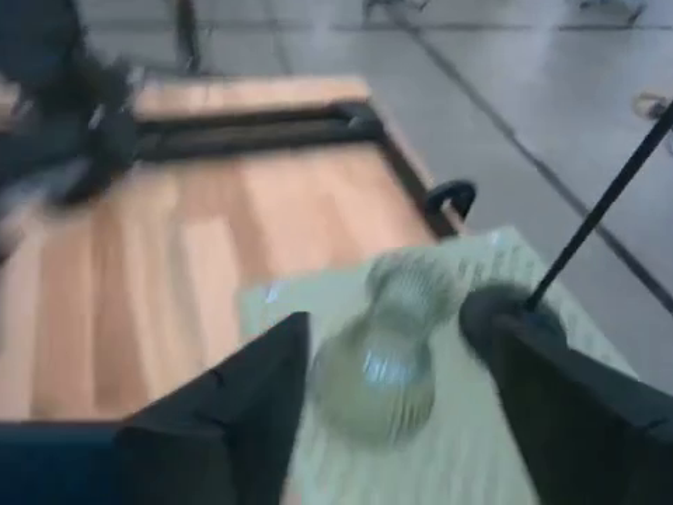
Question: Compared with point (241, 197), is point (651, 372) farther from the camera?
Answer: yes

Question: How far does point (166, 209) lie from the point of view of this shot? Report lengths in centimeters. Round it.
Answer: around 49cm

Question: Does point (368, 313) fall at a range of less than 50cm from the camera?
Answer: yes

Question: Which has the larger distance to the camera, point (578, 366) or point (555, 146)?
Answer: point (555, 146)

